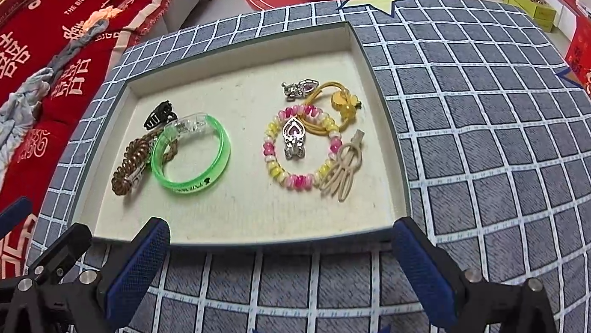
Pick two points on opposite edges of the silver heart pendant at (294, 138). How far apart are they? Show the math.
Actual size ≈ 3.6 cm
Endpoints: (293, 116), (295, 159)
Size in pixels = √((295 - 293)² + (159 - 116)²) = 43 px
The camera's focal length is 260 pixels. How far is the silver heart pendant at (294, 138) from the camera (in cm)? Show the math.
Depth = focal length · actual size / size in pixels = 260 · 3.6 / 43 = 21.8 cm
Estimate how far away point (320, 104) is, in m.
0.232
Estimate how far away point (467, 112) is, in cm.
18.8
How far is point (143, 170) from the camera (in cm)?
23.2
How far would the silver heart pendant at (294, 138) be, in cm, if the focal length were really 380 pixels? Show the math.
Depth = focal length · actual size / size in pixels = 380 · 3.6 / 43 = 31.8 cm
